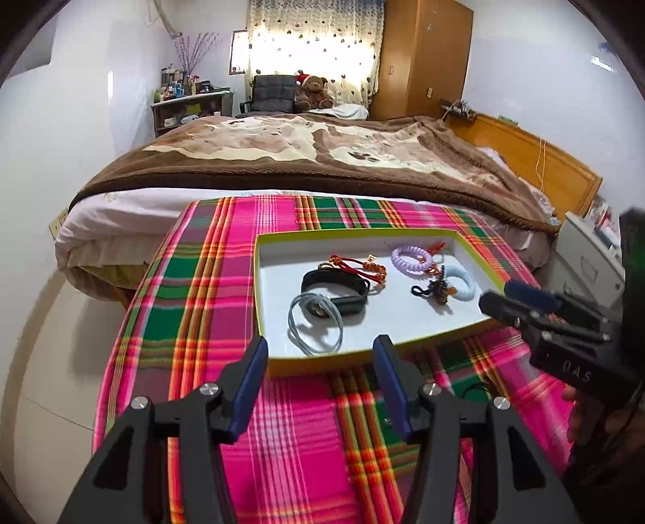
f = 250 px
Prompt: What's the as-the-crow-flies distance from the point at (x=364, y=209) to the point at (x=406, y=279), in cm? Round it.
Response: 16 centimetres

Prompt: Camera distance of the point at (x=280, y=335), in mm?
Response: 208 millimetres

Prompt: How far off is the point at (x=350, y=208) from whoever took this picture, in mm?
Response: 388 millimetres

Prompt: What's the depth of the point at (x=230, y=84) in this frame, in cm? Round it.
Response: 184 centimetres

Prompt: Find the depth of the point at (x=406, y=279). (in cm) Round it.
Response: 28 centimetres

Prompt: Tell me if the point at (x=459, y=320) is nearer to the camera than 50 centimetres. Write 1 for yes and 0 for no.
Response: 1

